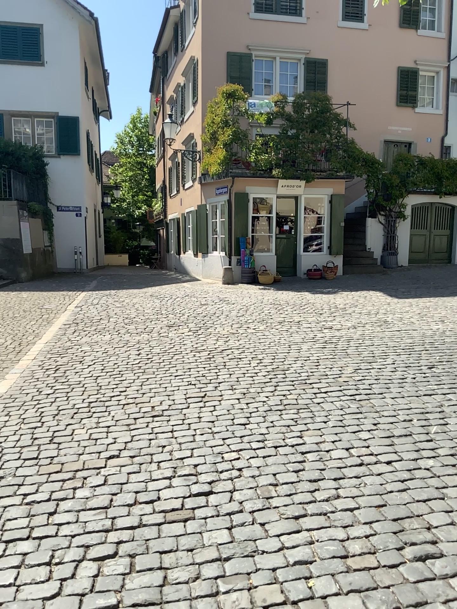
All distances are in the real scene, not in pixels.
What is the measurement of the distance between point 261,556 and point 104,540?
0.82 m

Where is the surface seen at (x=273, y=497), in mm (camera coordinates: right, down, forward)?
(258, 1135, 2961)

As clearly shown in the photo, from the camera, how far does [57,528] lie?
8.93 feet

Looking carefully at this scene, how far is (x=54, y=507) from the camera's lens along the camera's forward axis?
294 cm

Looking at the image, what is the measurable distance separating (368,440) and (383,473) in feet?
1.55

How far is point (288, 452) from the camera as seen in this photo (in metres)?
3.54

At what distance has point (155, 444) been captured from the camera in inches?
150

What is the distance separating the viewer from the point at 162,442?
151 inches

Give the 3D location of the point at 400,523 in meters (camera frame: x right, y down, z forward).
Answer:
(0.90, 1.16, 2.67)

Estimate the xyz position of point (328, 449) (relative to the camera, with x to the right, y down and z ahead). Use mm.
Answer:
(694, 1030, 3559)

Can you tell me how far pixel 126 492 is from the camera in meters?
3.09

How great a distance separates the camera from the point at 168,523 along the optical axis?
274cm

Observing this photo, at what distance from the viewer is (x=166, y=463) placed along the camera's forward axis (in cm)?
346

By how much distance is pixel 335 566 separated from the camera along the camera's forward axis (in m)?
2.35
